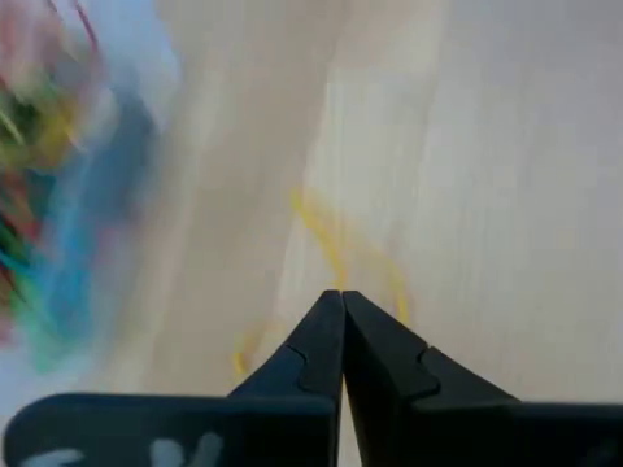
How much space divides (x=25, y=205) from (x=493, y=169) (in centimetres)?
19.6

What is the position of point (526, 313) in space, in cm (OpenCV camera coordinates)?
(8.0, 3.0, 16.0)

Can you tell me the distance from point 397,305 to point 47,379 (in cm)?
15.6

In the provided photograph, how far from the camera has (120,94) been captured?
0.16 metres

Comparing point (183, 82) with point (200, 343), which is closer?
point (200, 343)

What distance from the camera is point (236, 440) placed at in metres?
0.04

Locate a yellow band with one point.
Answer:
(327, 247)

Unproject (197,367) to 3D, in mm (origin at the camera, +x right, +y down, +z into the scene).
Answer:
(-48, 56, 172)

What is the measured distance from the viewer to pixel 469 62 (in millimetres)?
180

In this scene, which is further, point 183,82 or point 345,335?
point 183,82

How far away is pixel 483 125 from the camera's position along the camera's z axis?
175 mm

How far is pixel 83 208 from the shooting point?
15.2cm

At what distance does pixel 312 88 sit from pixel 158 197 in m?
0.08

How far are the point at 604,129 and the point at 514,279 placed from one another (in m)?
0.07

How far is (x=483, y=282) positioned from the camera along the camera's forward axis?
0.539 ft

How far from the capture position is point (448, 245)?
6.63 inches

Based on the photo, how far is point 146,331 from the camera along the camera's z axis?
17.8cm

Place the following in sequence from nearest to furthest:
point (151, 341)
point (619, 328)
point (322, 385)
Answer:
1. point (322, 385)
2. point (619, 328)
3. point (151, 341)
